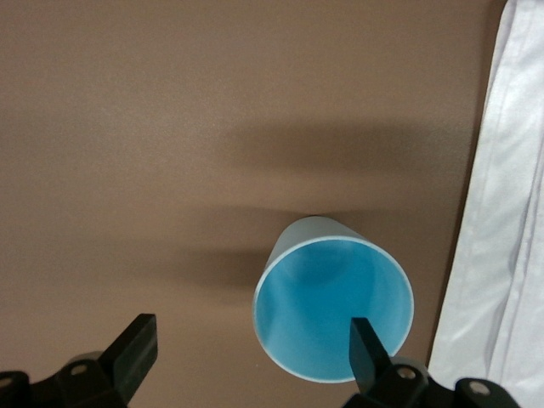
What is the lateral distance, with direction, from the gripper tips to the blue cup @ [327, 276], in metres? Right by 0.049 metres
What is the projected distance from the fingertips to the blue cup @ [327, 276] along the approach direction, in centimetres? 7.5 centimetres
